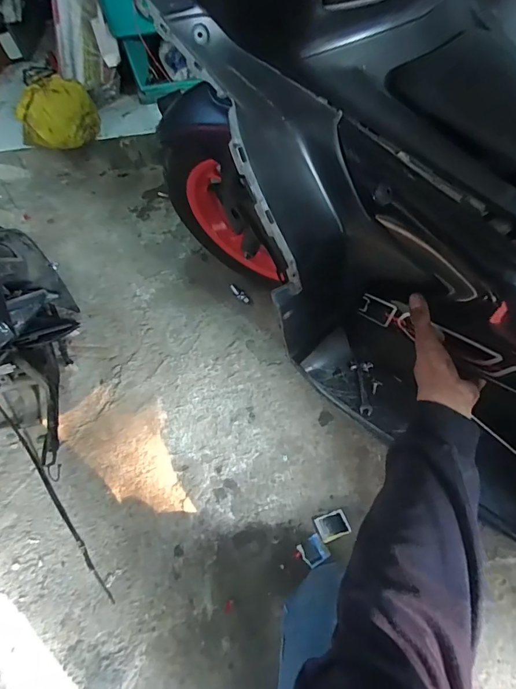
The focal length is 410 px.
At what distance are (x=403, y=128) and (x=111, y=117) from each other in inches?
57.68

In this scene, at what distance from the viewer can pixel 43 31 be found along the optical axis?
210.2 centimetres

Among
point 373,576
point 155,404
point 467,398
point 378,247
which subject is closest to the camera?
point 373,576

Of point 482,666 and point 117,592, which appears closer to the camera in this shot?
point 482,666

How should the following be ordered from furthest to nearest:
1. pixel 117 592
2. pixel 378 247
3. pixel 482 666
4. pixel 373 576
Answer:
pixel 117 592, pixel 482 666, pixel 378 247, pixel 373 576

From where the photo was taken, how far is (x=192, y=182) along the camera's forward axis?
892 mm

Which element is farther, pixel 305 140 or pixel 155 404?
pixel 155 404

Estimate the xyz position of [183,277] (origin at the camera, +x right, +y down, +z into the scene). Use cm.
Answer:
(-21.9, -19.5, 120.9)

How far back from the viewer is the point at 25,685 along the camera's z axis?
698 millimetres

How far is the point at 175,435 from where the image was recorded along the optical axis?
36.72 inches

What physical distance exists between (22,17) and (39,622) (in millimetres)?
2541

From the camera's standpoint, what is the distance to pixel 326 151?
0.438 metres

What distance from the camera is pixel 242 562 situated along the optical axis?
784 millimetres

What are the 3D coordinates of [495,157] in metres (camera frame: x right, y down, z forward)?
(0.233, -0.183, 0.407)

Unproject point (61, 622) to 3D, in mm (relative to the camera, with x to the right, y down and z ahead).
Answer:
(-356, 501, 748)

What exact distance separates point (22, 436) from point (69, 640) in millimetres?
434

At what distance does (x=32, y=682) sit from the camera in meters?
0.698

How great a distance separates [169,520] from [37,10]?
2.539 meters

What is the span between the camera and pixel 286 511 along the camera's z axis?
0.826m

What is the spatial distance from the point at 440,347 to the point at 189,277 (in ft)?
2.864

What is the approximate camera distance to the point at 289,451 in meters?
0.887

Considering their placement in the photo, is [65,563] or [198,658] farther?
[65,563]

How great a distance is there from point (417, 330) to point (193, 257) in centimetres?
89.1
